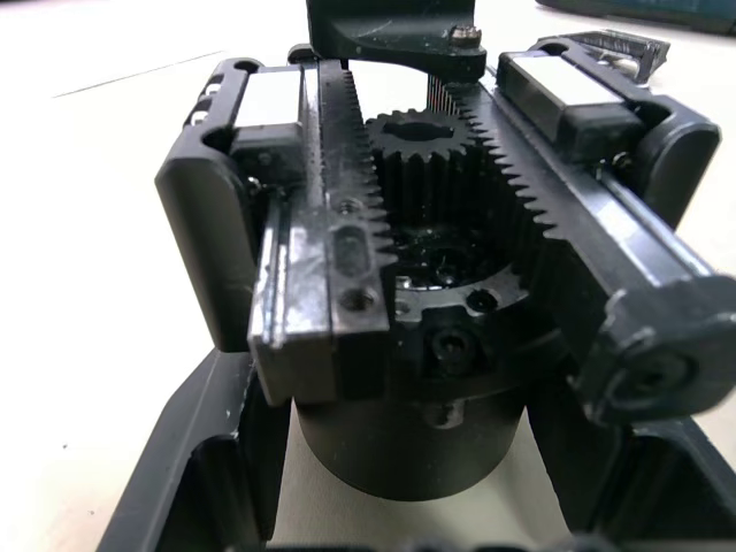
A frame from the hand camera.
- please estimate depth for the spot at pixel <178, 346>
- That's 11.1 cm.
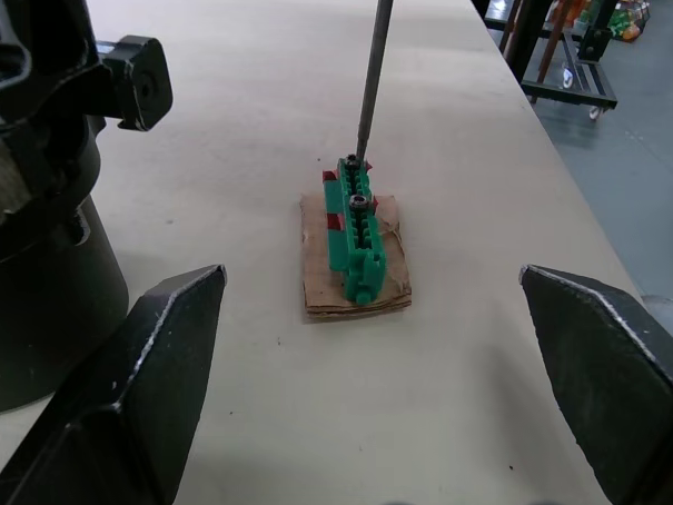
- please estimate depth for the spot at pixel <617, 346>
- That's 6.8 cm.
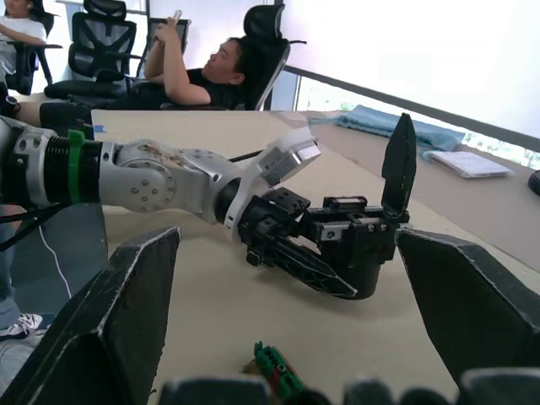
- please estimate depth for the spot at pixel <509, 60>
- That's 83.4 cm.
